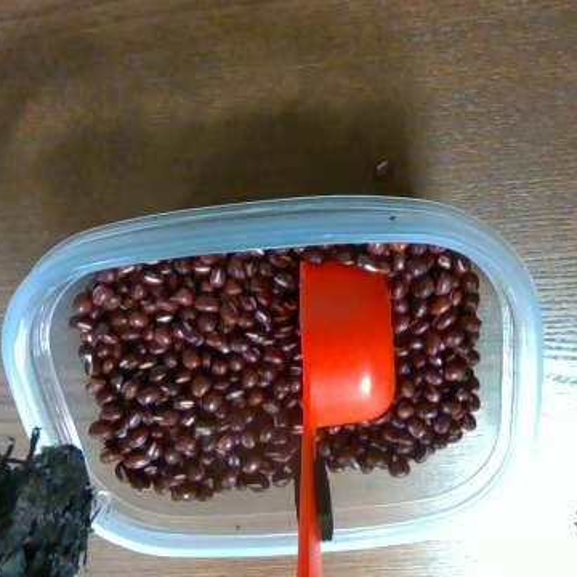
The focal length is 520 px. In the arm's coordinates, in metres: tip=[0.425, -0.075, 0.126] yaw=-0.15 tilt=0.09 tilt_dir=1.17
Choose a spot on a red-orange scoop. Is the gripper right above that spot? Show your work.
Red-orange scoop: at (343, 290)
Going straight down, the gripper lands at: (341, 328)
Error right in the picture ~ 0.001 m
Error up in the picture ~ 0.009 m
Picture right, in the arm's axes = (cos(yaw), sin(yaw)) = (cos(-0.15), sin(-0.15)) = (0.989, -0.149)
Picture up, in the arm's axes = (-sin(yaw), cos(yaw)) = (0.149, 0.989)
Move = error right * picture right + error up * picture up = 0.001 * (0.989, -0.149) + 0.009 * (0.149, 0.989) = (0.002, 0.009) m
Goal = tip + move = (0.425, -0.075) + (0.002, 0.009) = (0.427, -0.066) m
Length of the move = sqrt(0.002**2 + 0.009**2) = 0.009 m
Lined up (within 0.02 m)? 0.009 < 0.02, so yes
